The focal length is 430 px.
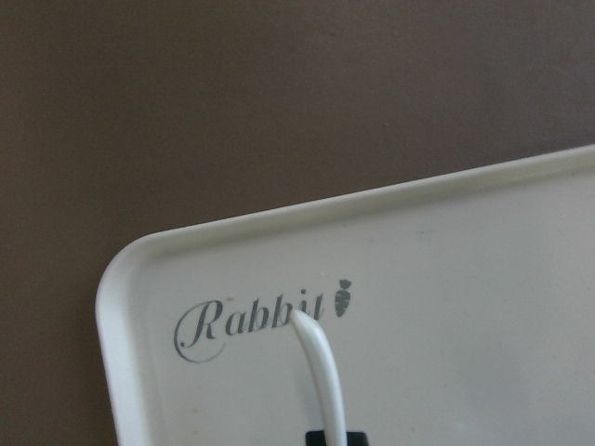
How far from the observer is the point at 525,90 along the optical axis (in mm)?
197

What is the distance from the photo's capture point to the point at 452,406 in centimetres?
19.2

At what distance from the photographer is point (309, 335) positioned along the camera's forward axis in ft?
0.651

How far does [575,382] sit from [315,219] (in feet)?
0.442

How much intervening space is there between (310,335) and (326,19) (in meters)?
0.150

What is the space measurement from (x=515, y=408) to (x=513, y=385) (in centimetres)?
1.0

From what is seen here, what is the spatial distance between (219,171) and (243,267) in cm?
4.8

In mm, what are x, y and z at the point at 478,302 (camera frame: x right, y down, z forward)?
(81, 36, 193)

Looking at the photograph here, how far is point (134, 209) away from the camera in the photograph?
21.1 centimetres

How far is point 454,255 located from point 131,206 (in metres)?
0.155

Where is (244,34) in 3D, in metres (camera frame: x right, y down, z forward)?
(-0.027, -0.091, 0.209)

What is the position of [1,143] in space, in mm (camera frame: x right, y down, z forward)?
(-152, -40, 218)

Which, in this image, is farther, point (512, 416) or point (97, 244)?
point (97, 244)

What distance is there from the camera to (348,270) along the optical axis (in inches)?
7.81

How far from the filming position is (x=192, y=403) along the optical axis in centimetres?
20.2

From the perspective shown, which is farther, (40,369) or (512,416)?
(40,369)

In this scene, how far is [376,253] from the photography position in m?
0.198

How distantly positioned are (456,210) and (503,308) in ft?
0.158

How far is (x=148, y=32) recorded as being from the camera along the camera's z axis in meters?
0.214

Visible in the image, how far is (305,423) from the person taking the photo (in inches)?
7.77
